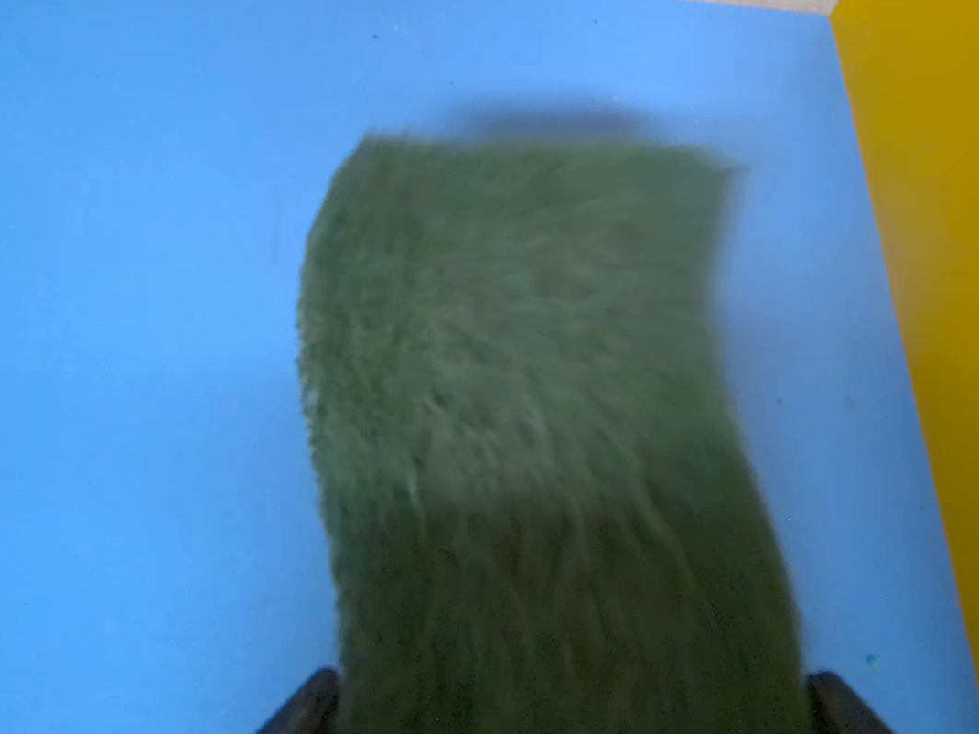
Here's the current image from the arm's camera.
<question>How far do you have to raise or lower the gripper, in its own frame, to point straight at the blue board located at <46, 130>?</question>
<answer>Up: 6.8 cm</answer>
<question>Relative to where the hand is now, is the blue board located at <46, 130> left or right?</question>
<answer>Left</answer>
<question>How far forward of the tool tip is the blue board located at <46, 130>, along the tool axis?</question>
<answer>Approx. 7.1 cm</answer>
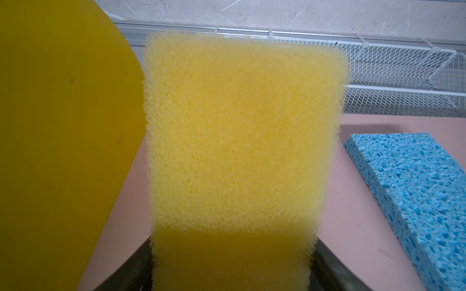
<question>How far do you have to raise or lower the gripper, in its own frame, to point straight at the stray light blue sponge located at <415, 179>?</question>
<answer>Up: 0.7 cm</answer>
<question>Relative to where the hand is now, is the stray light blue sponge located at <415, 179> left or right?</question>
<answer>Right</answer>
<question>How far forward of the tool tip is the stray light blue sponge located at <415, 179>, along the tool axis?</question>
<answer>Approx. 3.3 cm</answer>
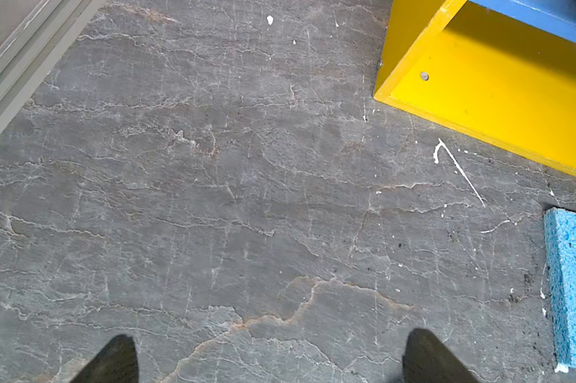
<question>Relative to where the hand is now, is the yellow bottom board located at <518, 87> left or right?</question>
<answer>Right</answer>
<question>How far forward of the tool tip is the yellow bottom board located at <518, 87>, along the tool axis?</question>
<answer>Approx. 30.8 cm</answer>
